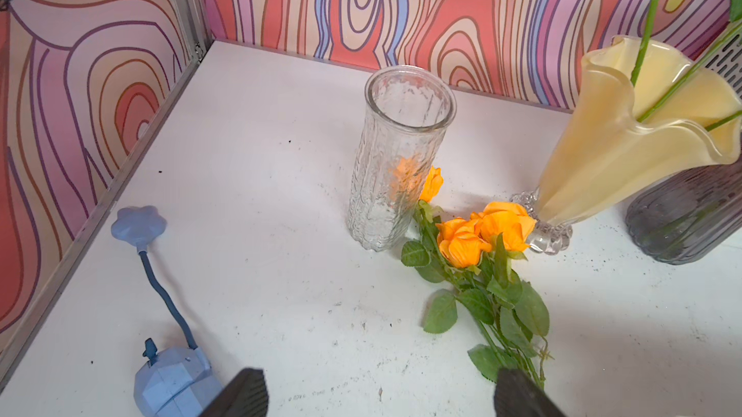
Forward distance along the gripper's axis, fingertips to the small blue toy @ (171, 387)? Answer in inches. A rough figure will do.
~4 inches
In which direction and by how much should the end effector translate sideways to align with the small blue toy @ (171, 387)? Answer in inches. A rough figure will do.
6 inches left
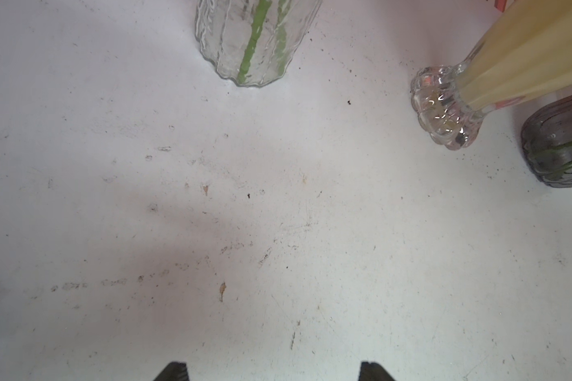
Forward distance along the gripper's axis, fingertips to the creamy yellow vase @ (556, 35)? Answer in inches. A rough figure will do.
~6 inches
In which direction and by how much should the end effector translate sideways to align with the creamy yellow vase @ (556, 35)? Answer in inches. A rough figure will do.
8 inches right
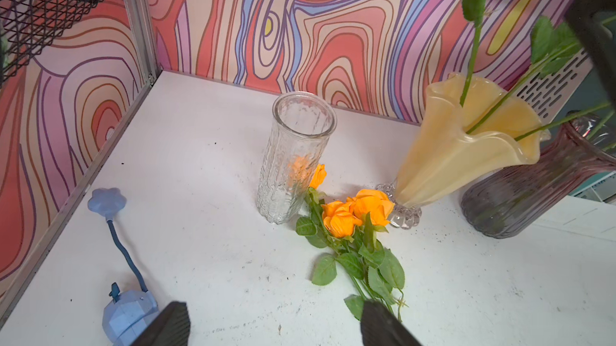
Forward distance along the gripper's axis, fingertips to the blue flower-shaped toy @ (129, 311)? Answer in inches. A rough figure will do.
~5 inches
In which direction and by how much should the end effector translate sideways to align with the blue flower-shaped toy @ (129, 311)? Answer in inches. A rough figure will do.
6 inches left
